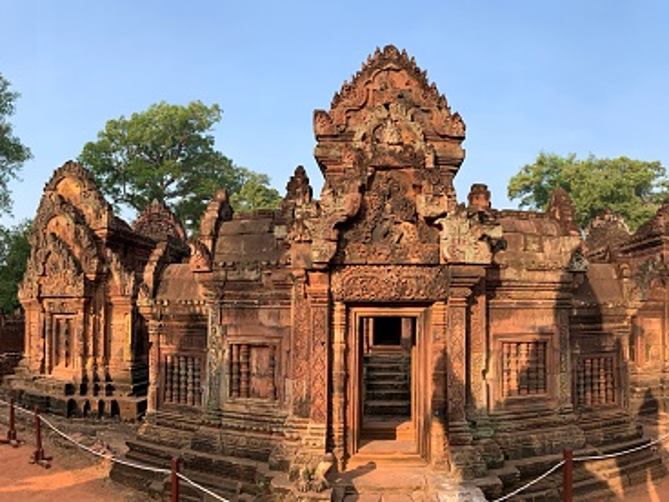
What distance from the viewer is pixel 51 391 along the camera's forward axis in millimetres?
15373

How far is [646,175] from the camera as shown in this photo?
3859 centimetres

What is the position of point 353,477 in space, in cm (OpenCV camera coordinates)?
(25, 278, 733)

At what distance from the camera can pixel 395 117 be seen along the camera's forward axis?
843cm

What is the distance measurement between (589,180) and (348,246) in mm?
35720

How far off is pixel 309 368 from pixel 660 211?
40.4ft

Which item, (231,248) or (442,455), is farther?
(231,248)

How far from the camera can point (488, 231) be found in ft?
25.2

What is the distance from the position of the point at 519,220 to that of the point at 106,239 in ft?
36.2

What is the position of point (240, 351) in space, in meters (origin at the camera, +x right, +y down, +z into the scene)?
(-1.36, 1.49, 8.92)

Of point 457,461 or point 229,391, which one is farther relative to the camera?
point 229,391

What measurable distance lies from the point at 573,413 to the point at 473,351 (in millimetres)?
2107

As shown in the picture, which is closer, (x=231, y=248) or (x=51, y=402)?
(x=231, y=248)

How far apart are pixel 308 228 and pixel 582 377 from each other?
5.19 metres

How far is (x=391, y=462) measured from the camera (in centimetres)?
770

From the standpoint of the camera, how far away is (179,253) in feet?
42.6

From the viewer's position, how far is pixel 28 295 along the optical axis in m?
16.2

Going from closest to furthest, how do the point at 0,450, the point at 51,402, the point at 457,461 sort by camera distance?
the point at 457,461, the point at 0,450, the point at 51,402

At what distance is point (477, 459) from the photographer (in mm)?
7478

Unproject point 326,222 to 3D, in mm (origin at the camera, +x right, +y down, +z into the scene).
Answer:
(-91, -360, 7638)

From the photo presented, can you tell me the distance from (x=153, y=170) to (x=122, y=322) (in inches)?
961

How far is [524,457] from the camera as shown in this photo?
8142 millimetres

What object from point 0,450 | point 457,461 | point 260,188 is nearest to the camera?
point 457,461
